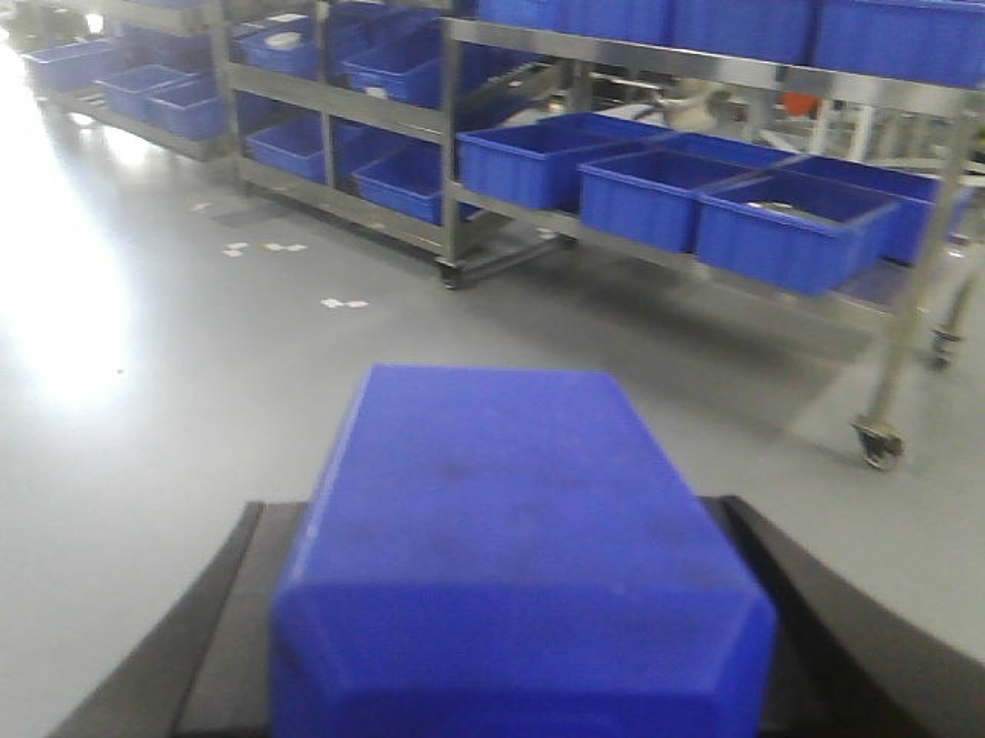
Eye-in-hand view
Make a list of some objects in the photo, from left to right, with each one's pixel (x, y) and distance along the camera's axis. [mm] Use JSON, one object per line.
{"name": "blue plastic bin", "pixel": [303, 60], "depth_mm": 2926}
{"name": "metal shelving rack", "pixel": [450, 240], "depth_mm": 2598}
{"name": "blue plastic bin", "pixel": [537, 165], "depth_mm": 2181}
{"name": "blue plastic bin", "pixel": [788, 252], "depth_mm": 1750}
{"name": "metal shelving rack", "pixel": [891, 297], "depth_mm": 1800}
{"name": "blue plastic bin", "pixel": [942, 42], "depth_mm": 1501}

